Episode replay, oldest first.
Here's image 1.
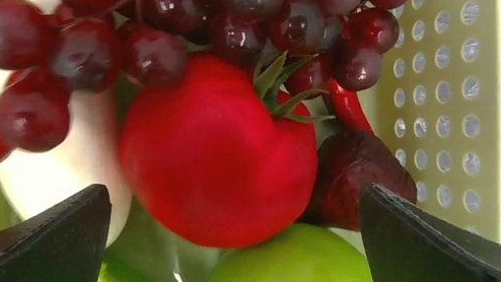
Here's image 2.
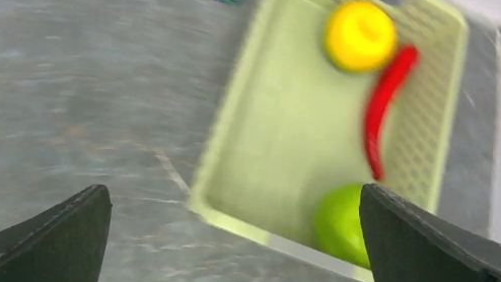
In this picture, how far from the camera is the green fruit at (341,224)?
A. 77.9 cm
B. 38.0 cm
B
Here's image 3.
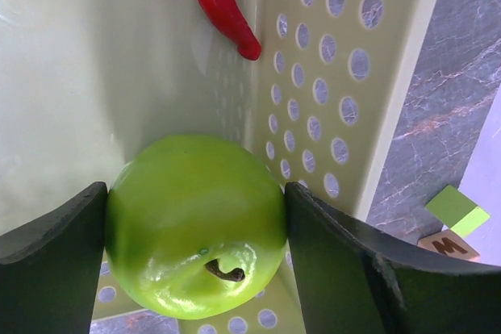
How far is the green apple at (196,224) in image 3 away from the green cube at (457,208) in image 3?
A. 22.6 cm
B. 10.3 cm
A
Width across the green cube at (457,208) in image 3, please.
2.4 cm
